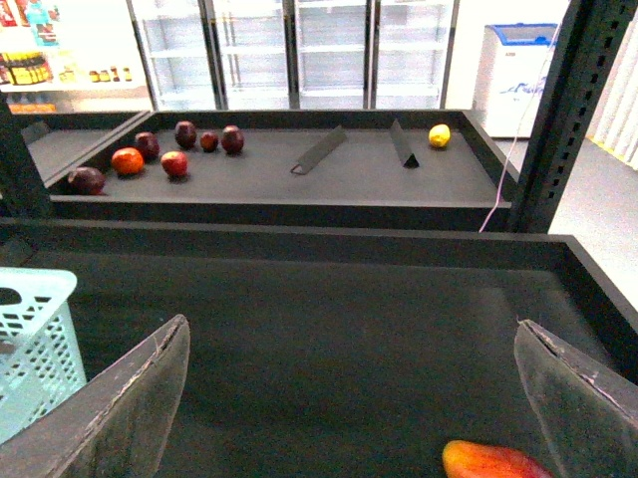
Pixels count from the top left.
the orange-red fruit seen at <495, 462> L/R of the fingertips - Right
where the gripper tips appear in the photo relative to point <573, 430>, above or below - Above
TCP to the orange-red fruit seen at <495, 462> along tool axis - 7.0 inches
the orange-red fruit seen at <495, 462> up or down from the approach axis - Down
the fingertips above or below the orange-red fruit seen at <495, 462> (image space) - Above
